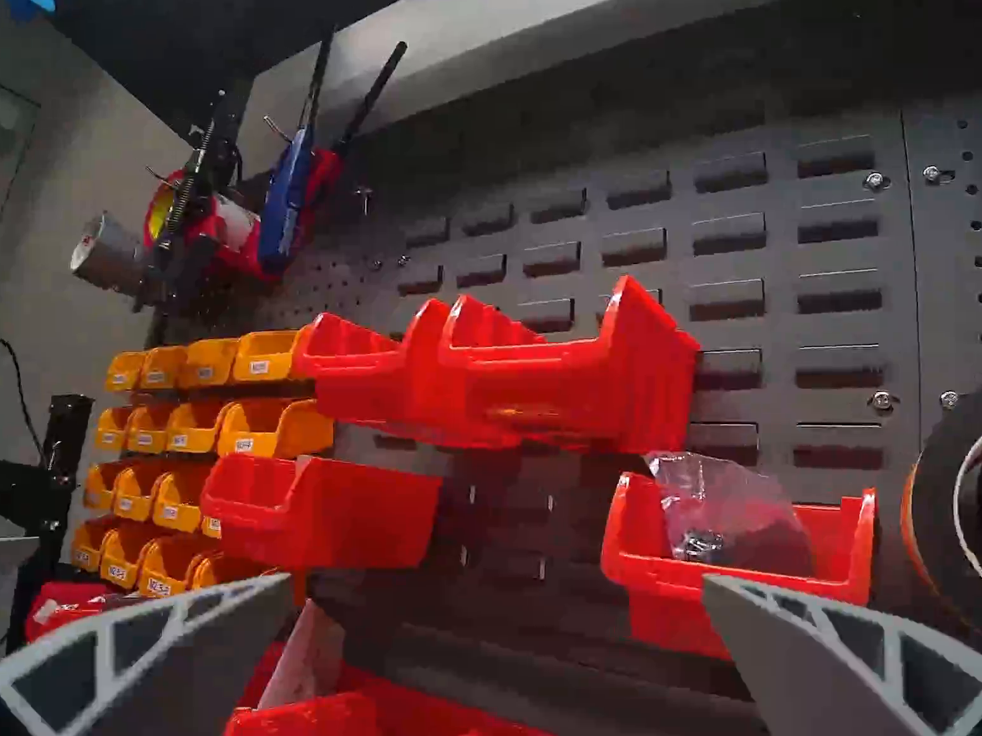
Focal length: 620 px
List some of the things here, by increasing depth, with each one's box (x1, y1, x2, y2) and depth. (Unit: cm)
red plastic bin: [601, 473, 876, 659]; 24.2 cm
clear plastic bag: [646, 452, 815, 576]; 29.0 cm
red plastic bin: [200, 454, 440, 571]; 39.8 cm
yellow plastic bin: [230, 329, 302, 384]; 57.3 cm
yellow plastic bin: [216, 398, 334, 458]; 61.9 cm
yellow plastic bin: [177, 338, 240, 389]; 63.5 cm
yellow plastic bin: [151, 463, 213, 534]; 64.5 cm
yellow plastic bin: [167, 398, 236, 454]; 66.1 cm
yellow plastic bin: [100, 520, 163, 590]; 69.0 cm
yellow plastic bin: [70, 516, 118, 573]; 70.5 cm
yellow plastic bin: [125, 402, 175, 454]; 71.0 cm
yellow plastic bin: [106, 350, 147, 392]; 74.8 cm
yellow plastic bin: [94, 406, 131, 452]; 75.9 cm

